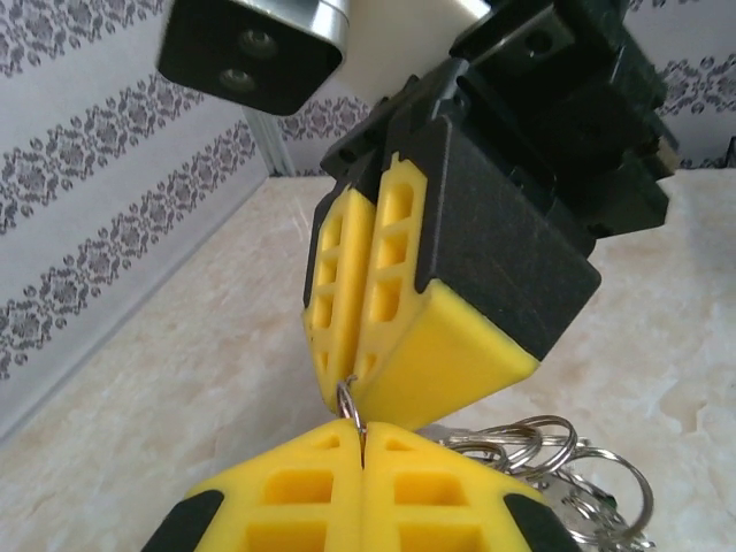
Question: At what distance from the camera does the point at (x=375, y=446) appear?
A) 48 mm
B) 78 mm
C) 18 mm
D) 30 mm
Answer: B

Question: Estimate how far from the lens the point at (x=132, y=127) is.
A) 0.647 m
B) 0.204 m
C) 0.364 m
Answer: A

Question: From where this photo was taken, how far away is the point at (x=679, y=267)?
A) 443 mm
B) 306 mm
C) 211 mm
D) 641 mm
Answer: A

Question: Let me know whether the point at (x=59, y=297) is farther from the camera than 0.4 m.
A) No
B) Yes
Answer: B

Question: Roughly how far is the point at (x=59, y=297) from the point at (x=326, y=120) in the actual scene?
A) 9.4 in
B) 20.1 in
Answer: B

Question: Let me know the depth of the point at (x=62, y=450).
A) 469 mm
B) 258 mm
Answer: A

